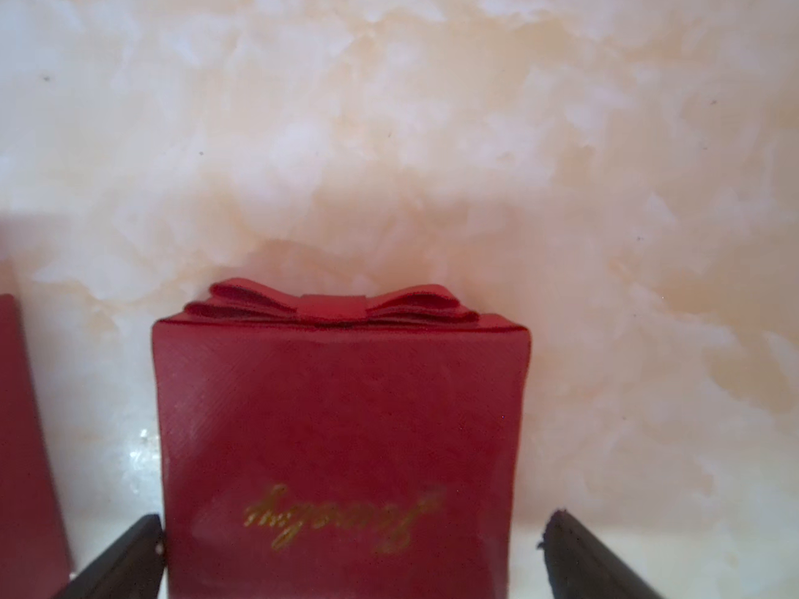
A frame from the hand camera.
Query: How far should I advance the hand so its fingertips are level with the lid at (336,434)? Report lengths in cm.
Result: 0.7 cm
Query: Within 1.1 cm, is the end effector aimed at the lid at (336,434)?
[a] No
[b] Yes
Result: a
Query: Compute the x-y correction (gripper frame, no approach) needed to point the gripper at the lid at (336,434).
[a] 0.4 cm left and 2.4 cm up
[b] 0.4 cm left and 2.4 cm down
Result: a
